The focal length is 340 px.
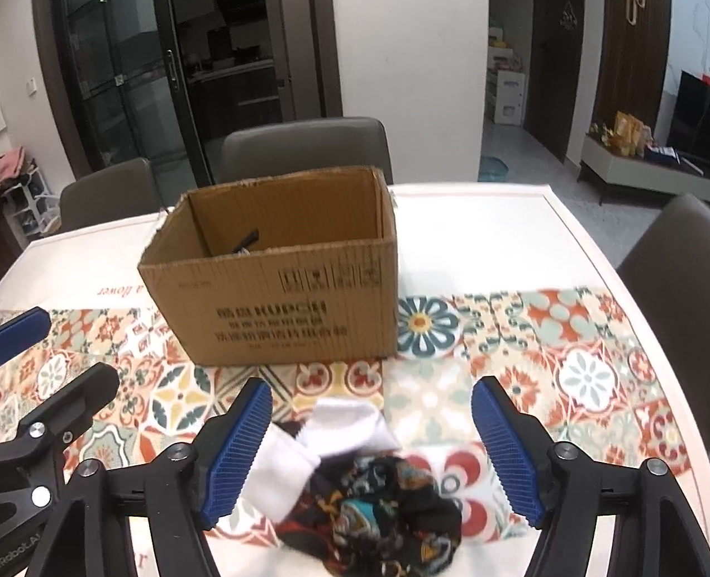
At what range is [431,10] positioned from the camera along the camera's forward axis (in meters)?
0.952

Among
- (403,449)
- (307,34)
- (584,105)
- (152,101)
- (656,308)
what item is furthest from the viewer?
(584,105)

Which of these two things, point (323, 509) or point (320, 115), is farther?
point (320, 115)

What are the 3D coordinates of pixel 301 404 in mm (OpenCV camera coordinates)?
(-53, 114, 326)

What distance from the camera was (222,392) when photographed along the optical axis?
0.341 meters

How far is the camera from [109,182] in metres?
0.678

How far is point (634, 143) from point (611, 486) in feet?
8.256

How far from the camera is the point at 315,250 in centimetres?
25.4

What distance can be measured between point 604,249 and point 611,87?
1.253 meters

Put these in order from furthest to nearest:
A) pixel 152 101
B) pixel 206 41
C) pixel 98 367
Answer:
pixel 206 41
pixel 152 101
pixel 98 367

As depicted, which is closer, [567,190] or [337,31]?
[337,31]

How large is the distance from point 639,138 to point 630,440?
2.354 metres

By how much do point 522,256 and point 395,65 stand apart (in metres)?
1.062

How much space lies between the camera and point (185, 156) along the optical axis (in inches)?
59.71

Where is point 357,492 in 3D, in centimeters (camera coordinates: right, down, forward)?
(0.1, 14.9, 22.0)

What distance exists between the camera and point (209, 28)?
2605mm

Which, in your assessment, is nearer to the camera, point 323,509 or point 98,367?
point 98,367

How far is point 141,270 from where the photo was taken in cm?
26.3

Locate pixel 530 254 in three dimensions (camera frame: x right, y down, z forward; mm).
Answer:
(258, -50, 458)

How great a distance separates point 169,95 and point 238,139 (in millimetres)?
1061

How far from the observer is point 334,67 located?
3.746 feet

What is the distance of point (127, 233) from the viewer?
0.627 metres

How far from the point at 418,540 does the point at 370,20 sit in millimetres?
1429
